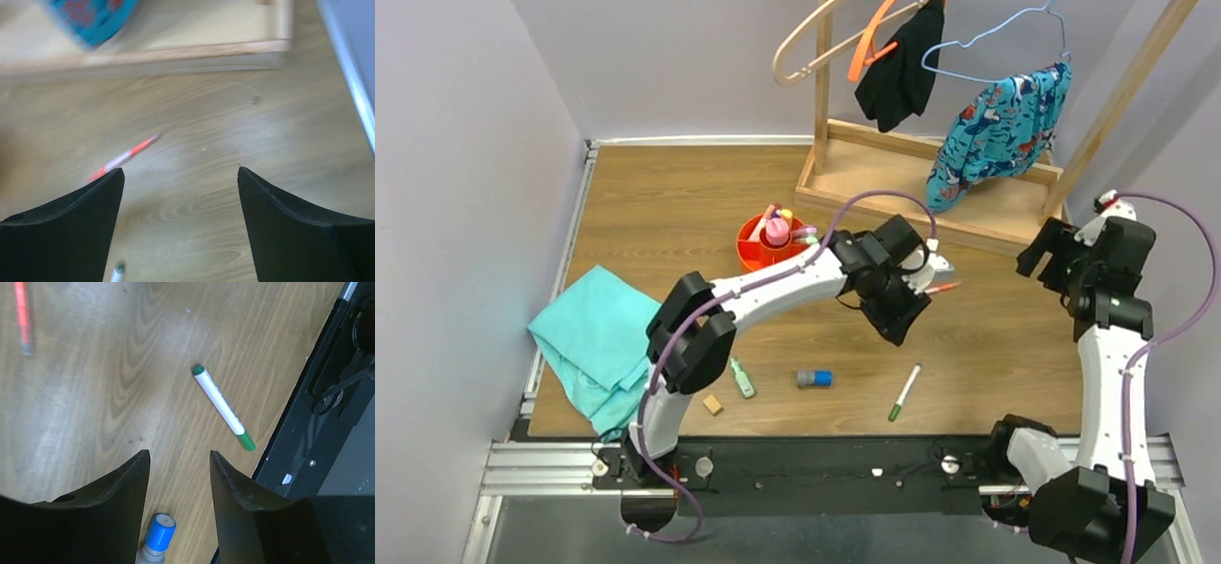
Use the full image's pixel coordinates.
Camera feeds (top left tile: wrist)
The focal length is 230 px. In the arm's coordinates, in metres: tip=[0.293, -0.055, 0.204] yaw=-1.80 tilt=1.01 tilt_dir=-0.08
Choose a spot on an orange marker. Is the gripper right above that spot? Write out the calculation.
Orange marker: at (125, 156)
Where the gripper would land: (215, 171)
Error right in the picture ≈ -0.143 m
Error up in the picture ≈ 0.025 m
Picture right, in the arm's axes = (cos(yaw), sin(yaw)) = (cos(-1.80), sin(-1.80)) = (-0.227, -0.974)
Picture up, in the arm's axes = (-sin(yaw), cos(yaw)) = (0.974, -0.227)
Move = error right * picture right + error up * picture up = -0.143 * (-0.227, -0.974) + 0.025 * (0.974, -0.227) = (0.057, 0.134) m
Target = tip + move = (0.293, -0.055) + (0.057, 0.134) = (0.350, 0.079) m
Distance to move = sqrt(0.057^2 + 0.134^2) = 0.146 m
Lined up (within 0.02 m)? 0.146 >= 0.02, so no
